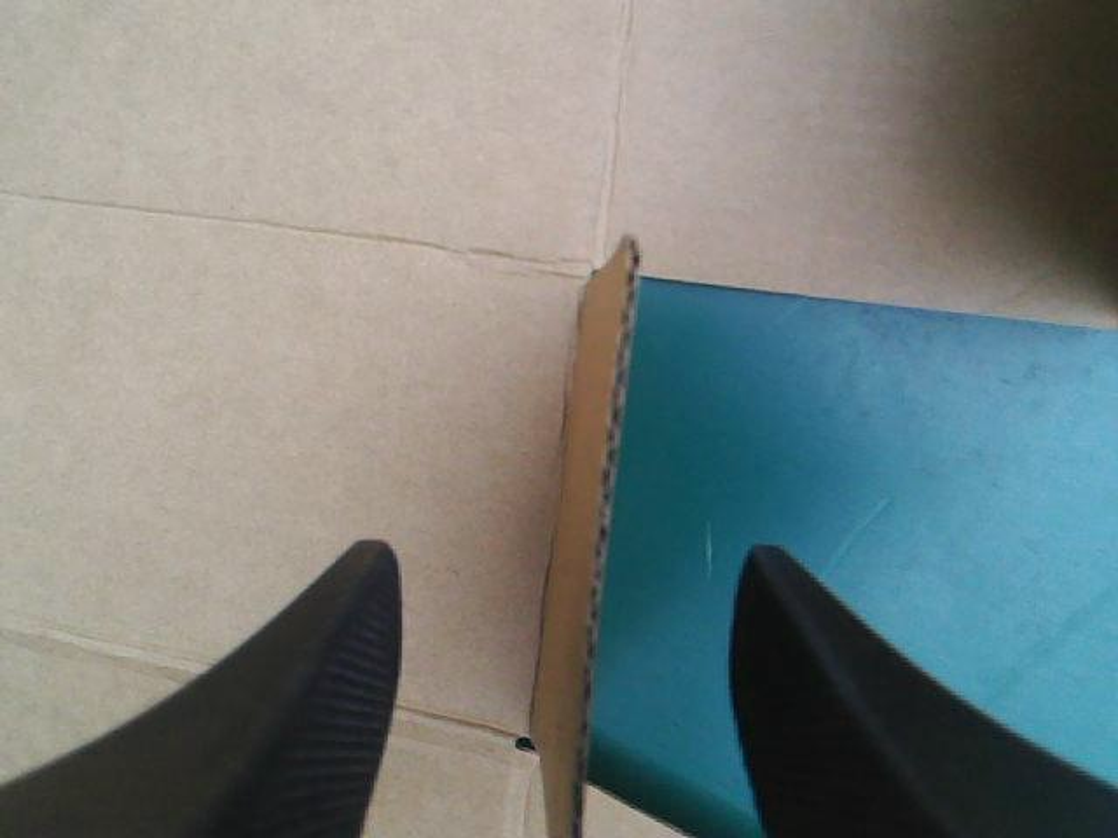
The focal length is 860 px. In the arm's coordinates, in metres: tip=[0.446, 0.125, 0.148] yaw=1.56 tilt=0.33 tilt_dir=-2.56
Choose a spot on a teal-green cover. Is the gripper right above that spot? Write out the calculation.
Teal-green cover: pixel (926, 453)
Spot straight below the gripper: (617, 506)
Offset right in the picture: about 0.061 m
Offset up in the picture: about 0.016 m
Picture right, in the arm's axes = (cos(yaw), sin(yaw)) = (cos(1.56), sin(1.56)) = (0.011, 1.000)
Picture up, in the arm's axes = (-sin(yaw), cos(yaw)) = (-1.000, 0.011)
Move = offset right * picture right + offset up * picture up = 0.061 * (0.011, 1.000) + 0.016 * (-1.000, 0.011) = (-0.015, 0.061) m
Target = tip + move = (0.446, 0.125) + (-0.015, 0.061) = (0.431, 0.186) m
Distance to move = sqrt((-0.015)^2 + 0.061^2) = 0.063 m
Lined up (within 0.02 m)? 0.063 >= 0.02, so no
